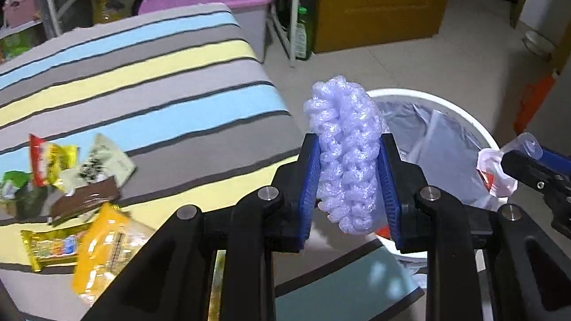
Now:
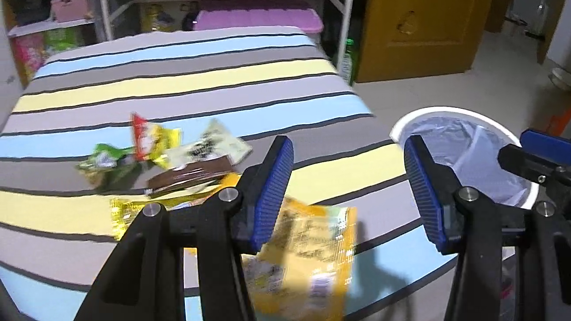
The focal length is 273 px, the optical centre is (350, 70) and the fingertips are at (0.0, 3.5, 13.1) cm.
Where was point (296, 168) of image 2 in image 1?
[181, 191]
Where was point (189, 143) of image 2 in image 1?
[80, 163]
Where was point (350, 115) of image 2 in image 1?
[256, 114]
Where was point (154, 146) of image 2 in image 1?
[49, 170]
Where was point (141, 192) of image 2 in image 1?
[45, 219]
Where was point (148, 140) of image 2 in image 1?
[44, 164]
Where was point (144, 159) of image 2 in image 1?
[45, 183]
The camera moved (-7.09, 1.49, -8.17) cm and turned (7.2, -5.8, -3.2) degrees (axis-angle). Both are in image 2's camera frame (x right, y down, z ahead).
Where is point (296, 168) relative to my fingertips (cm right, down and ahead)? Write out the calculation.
Same point in image 1: (181, 191)
Lens distortion: too large to triangulate
Depth ≈ 25.3 cm
Right of the camera ≈ -5.4 cm
Down from the camera ≈ 9.7 cm
From the fingertips = (right, down, depth) − fingertips = (-5.4, 9.7, 25.3) − (0.0, 3.5, 13.1) = (-5.4, 6.2, 12.2) cm
Between the fingers? no
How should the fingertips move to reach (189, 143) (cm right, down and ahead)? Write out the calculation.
Same point in image 1: (80, 163)
Lens distortion: too large to triangulate
Depth ≈ 23.2 cm
Right of the camera ≈ -16.2 cm
Down from the camera ≈ 7.3 cm
From the fingertips = (right, down, depth) − fingertips = (-16.2, 7.3, 23.2) − (0.0, 3.5, 13.1) = (-16.2, 3.8, 10.1) cm
Between the fingers? no
